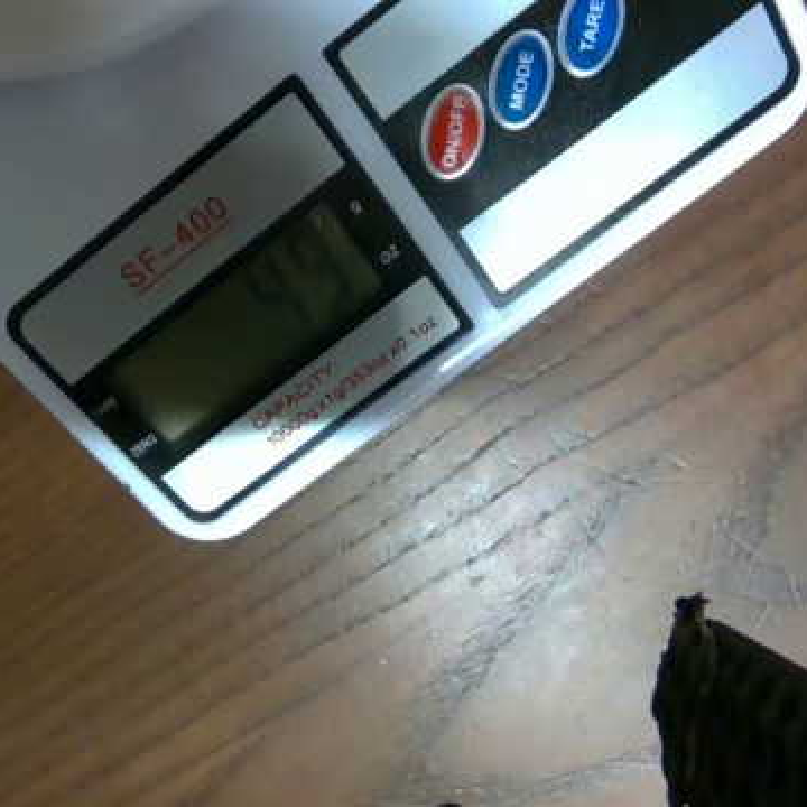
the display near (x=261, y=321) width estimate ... 2.1 cm
